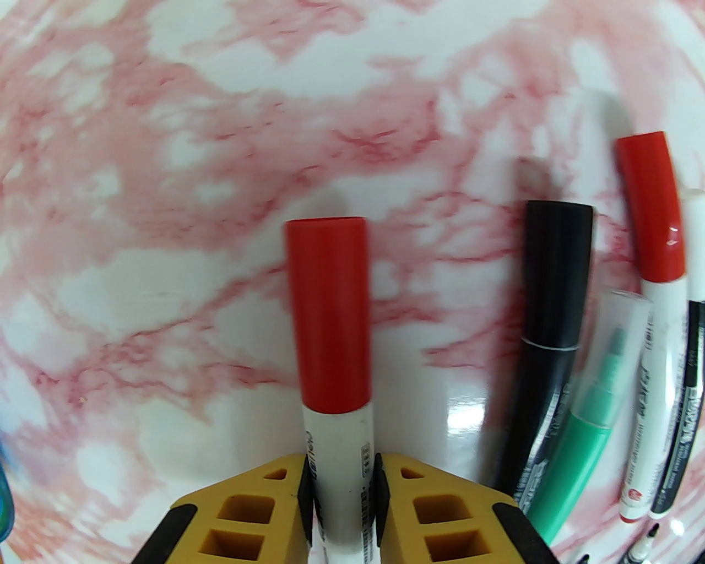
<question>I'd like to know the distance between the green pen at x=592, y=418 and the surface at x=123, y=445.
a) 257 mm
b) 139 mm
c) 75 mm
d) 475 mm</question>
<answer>b)</answer>
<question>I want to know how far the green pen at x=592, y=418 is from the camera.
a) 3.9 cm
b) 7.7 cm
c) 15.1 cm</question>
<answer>b)</answer>
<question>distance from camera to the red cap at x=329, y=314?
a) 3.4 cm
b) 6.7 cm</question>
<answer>b)</answer>
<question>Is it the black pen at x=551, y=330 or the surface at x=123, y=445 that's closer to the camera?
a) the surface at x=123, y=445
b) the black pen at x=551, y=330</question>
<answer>b)</answer>
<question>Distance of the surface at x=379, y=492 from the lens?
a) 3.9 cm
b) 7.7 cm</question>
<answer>b)</answer>
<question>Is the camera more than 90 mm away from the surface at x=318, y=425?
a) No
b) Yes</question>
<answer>a)</answer>
